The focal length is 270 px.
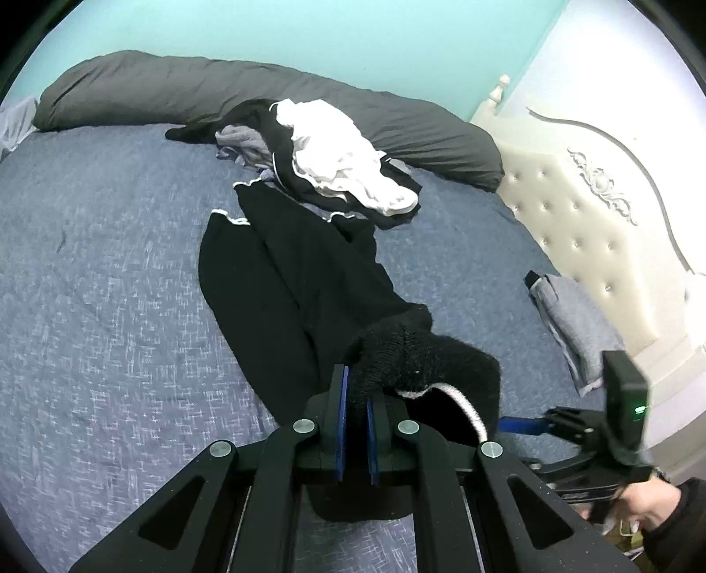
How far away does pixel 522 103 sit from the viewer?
33.23 inches

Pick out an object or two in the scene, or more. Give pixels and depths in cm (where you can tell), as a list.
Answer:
- long grey pillow [177,97]: 46.2 cm
- black trousers [291,282]: 34.6 cm
- cream tufted headboard [596,221]
- bed [110,309]

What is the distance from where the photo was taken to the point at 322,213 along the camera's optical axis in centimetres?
51.0

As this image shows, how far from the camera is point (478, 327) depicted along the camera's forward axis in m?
0.48

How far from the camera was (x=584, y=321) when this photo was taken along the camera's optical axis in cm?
50.9

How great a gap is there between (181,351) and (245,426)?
4.32 inches

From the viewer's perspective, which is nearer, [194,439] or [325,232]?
[194,439]

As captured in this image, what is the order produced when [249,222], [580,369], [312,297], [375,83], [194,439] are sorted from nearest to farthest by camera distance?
[194,439], [312,297], [249,222], [580,369], [375,83]

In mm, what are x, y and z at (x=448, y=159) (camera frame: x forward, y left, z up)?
(866, -349, 512)

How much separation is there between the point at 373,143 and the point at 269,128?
0.41 meters

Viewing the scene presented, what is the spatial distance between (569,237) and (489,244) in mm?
385

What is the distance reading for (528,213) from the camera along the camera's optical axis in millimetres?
897

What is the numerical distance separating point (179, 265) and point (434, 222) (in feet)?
1.97

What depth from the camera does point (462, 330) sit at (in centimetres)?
46.2

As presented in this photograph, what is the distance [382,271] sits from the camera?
0.44m

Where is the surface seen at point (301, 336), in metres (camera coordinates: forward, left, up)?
(0.318, 0.063, -0.046)

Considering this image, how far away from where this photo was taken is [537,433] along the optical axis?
0.683ft

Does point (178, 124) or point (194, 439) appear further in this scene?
point (178, 124)
